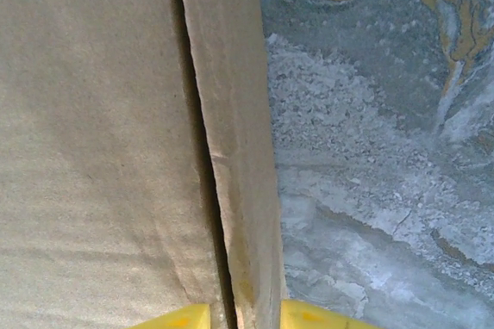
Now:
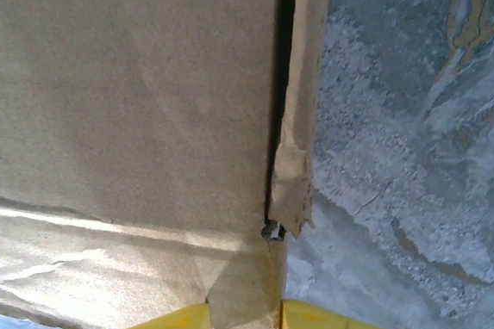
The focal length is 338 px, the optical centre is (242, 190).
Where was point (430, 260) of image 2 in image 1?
[480, 263]
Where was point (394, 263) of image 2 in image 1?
[443, 271]
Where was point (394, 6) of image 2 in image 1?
[384, 37]
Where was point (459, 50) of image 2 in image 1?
[459, 62]
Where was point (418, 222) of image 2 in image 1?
[458, 229]
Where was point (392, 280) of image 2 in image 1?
[445, 288]
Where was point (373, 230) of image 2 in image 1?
[414, 244]
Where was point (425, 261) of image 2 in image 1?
[475, 265]
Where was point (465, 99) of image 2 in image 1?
[476, 106]
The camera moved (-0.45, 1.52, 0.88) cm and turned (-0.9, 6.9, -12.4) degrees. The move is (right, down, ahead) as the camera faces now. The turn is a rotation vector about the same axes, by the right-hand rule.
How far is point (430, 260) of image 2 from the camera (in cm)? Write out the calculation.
Same point in image 1: (480, 263)
Lens distortion: small
Without the rotation = (480, 263) rotated by (0.9, -6.9, 12.4) degrees = (405, 294)
Parallax in y = 294 - 260 = 34 px
Pixels from centre = 294 - 190 = 104 px
Depth = (focal length * move down - pixels from centre * move ahead) / parallax = (338 * 1.52 - 104 * 0.88) / 34 = (513.76 - 91.52) / 34 = 422.24 / 34 = 12.4 cm
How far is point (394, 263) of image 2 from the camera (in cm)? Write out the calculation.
Same point in image 1: (443, 271)
Lens distortion: small
Without the rotation = (443, 271) rotated by (0.9, -6.9, 12.4) degrees = (371, 295)
Parallax in y = 295 - 263 = 32 px
Pixels from centre = 295 - 190 = 105 px
Depth = (focal length * move down - pixels from centre * move ahead) / parallax = (338 * 1.52 - 105 * 0.88) / 32 = (513.76 - 92.4) / 32 = 421.36 / 32 = 13.2 cm
